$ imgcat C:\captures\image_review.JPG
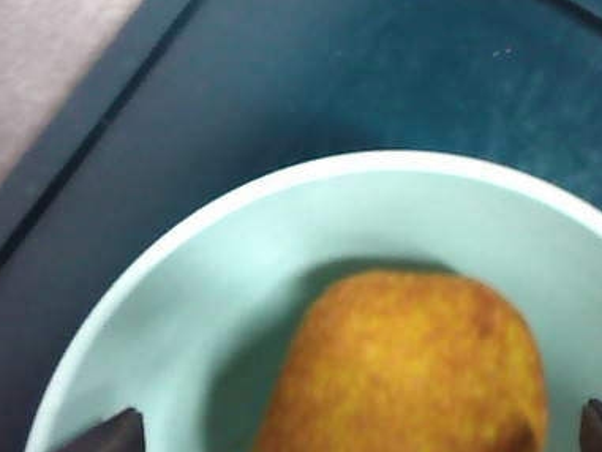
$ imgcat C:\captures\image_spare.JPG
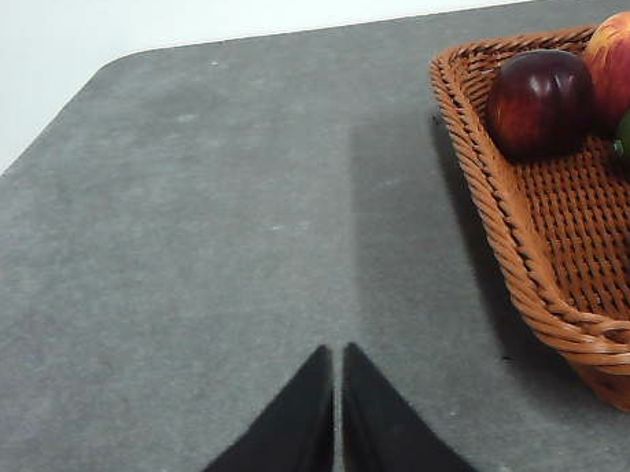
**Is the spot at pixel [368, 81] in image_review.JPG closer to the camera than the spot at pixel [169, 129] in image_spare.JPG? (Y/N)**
Y

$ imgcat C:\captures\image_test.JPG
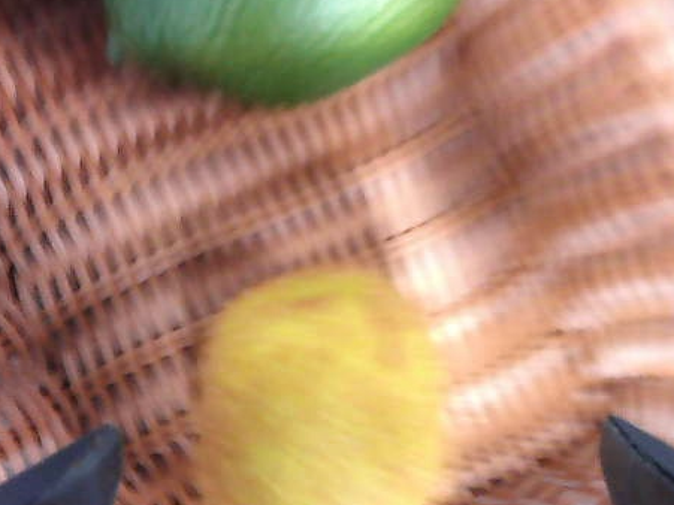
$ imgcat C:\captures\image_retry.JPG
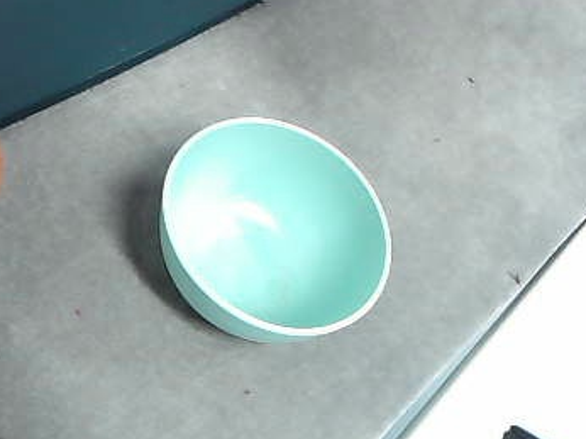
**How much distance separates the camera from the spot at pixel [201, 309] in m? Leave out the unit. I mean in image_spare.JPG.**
0.327

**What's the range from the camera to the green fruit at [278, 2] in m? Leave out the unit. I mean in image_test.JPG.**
0.138

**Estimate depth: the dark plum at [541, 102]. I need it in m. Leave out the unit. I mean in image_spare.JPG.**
0.344

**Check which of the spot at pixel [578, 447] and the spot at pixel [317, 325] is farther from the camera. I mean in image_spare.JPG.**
spot at pixel [317, 325]

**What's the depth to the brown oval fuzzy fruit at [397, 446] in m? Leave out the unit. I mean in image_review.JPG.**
0.122

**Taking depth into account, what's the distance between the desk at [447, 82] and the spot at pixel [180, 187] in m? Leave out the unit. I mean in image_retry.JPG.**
0.255

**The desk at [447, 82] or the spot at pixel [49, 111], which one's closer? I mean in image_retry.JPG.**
spot at pixel [49, 111]

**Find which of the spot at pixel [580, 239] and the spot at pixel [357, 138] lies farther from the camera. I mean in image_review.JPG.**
spot at pixel [357, 138]

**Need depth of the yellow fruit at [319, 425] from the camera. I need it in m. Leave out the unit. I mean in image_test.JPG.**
0.135

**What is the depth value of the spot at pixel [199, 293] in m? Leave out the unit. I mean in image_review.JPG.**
0.144

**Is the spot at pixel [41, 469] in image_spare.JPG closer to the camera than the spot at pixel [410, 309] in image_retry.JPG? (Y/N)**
Y

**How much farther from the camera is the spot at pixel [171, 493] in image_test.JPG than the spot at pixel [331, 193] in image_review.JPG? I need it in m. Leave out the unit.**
0.048

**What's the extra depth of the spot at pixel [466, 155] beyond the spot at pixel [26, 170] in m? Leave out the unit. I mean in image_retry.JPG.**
0.145

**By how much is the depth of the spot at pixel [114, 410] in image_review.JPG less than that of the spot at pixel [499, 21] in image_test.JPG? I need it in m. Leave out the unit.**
0.031

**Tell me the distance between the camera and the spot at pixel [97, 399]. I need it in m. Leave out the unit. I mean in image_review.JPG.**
0.128

